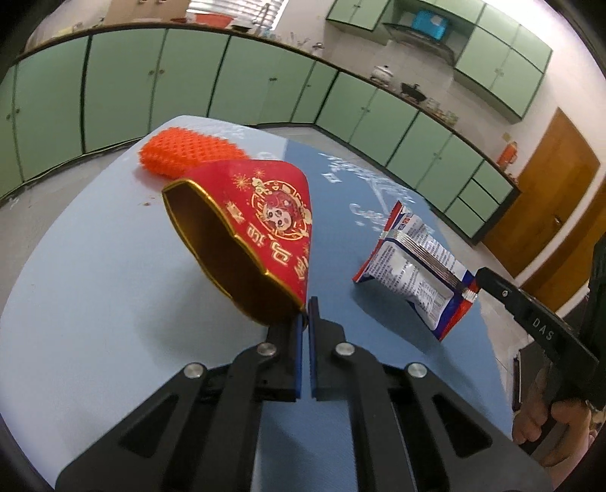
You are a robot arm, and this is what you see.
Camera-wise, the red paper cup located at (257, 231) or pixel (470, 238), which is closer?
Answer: the red paper cup located at (257, 231)
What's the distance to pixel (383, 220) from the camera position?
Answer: about 12.9 in
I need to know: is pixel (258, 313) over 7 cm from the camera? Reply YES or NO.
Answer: YES
